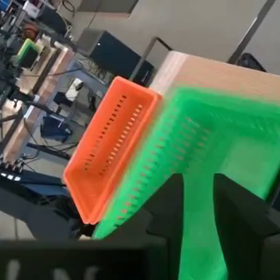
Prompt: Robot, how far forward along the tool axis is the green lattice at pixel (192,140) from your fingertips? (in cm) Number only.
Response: 15.6

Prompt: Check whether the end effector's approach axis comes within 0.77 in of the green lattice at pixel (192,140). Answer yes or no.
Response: no

